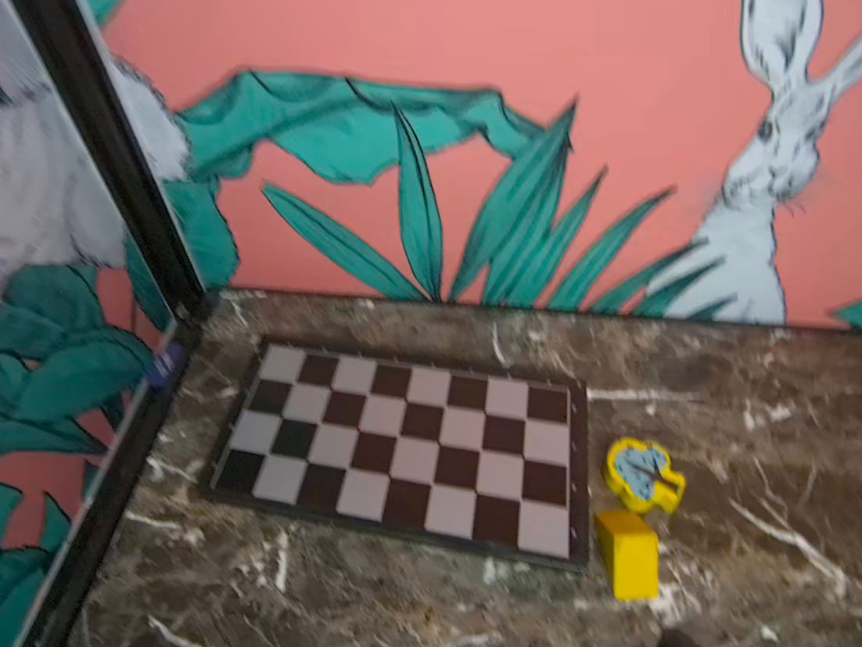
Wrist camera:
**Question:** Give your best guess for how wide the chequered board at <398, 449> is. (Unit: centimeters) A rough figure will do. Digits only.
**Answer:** 13

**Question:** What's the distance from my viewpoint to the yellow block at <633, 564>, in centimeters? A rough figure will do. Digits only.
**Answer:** 36

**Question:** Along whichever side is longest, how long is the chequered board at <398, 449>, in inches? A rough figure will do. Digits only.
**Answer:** 11

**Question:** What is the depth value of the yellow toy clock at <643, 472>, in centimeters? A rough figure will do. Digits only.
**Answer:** 40

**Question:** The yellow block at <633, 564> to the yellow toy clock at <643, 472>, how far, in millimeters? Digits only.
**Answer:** 71

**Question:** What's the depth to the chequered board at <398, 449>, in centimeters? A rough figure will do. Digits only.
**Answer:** 40

